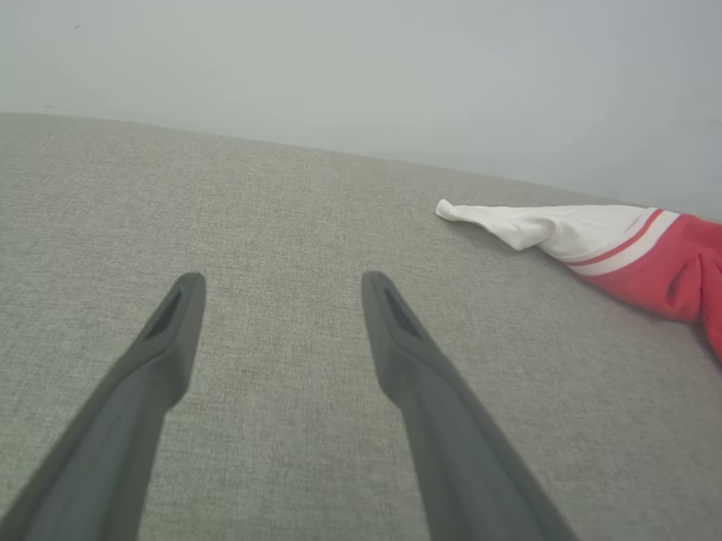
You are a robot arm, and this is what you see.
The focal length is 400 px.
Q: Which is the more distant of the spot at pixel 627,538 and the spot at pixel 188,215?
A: the spot at pixel 188,215
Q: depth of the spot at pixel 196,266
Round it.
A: 0.22 m
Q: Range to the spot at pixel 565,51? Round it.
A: 0.51 m
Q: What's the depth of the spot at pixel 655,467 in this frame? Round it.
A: 0.20 m
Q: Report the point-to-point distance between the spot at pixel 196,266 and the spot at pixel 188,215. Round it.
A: 0.05 m
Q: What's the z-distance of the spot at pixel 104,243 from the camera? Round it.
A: 0.21 m
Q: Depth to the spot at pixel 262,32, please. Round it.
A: 0.46 m
